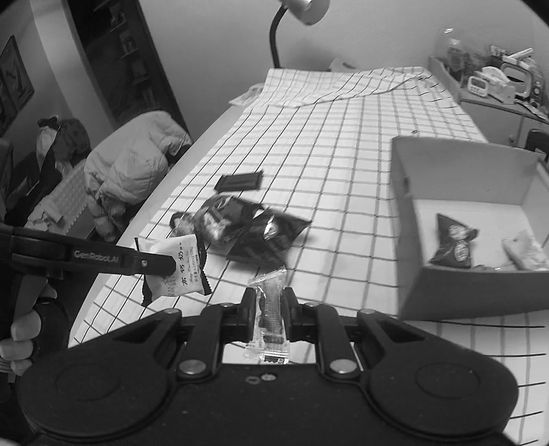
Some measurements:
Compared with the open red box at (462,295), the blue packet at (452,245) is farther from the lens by 69mm.
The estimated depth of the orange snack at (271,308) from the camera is 129mm.
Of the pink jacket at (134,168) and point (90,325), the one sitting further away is the pink jacket at (134,168).
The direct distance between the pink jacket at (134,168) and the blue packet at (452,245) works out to 1066mm.
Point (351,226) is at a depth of 356mm.
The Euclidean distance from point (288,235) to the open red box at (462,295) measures 219mm.
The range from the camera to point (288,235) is 328mm.
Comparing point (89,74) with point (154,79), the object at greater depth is point (154,79).
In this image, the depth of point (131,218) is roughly 1063mm.
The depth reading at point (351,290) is 291mm.
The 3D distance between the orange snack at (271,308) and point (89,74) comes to 2408mm.
